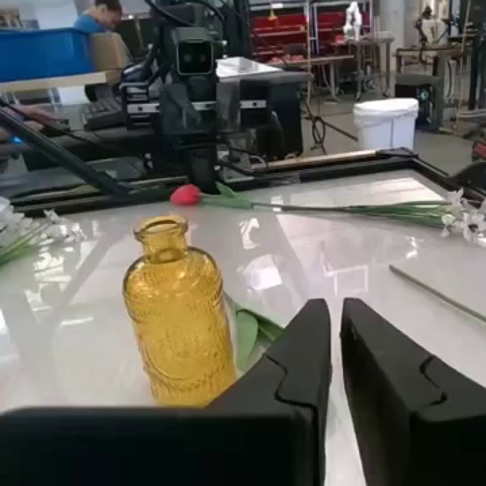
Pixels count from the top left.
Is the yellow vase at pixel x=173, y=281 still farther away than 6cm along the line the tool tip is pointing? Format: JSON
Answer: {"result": true}
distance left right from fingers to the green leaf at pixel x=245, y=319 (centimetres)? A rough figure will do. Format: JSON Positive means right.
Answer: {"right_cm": -5}
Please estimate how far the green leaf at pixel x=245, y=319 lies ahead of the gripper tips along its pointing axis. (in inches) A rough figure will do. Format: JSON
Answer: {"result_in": 10}
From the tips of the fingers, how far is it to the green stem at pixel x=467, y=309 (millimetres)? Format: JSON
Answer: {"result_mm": 292}
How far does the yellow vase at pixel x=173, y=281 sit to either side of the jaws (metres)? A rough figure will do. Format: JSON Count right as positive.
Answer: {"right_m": -0.08}
